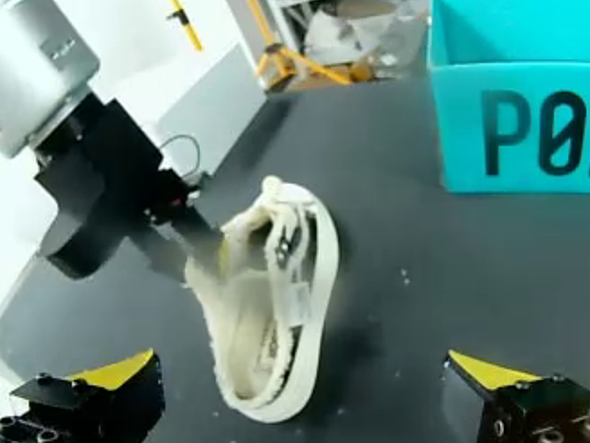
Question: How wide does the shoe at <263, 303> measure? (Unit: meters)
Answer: About 0.126 m across.

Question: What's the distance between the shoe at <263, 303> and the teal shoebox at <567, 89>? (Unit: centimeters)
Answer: It comes to 33.6 cm.

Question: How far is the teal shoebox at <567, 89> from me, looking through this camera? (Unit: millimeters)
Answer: Estimated at 264 mm.

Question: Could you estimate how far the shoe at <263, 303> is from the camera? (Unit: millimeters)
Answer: The depth is 328 mm.

